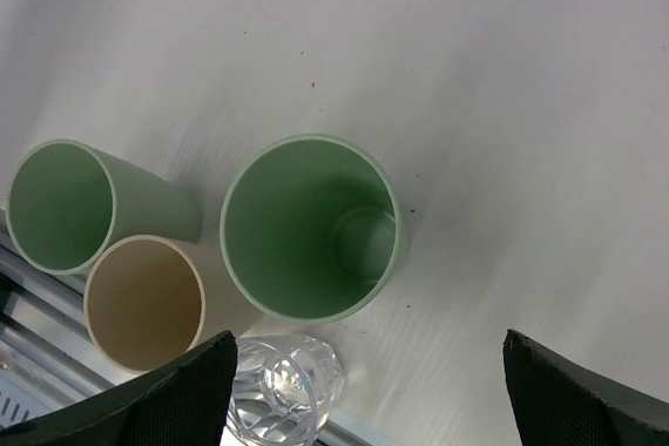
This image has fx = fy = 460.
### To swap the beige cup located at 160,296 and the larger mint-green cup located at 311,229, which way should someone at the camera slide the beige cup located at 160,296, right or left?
right

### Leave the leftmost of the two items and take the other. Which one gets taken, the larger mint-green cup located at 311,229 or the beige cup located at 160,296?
the larger mint-green cup

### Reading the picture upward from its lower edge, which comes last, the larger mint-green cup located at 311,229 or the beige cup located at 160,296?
the larger mint-green cup

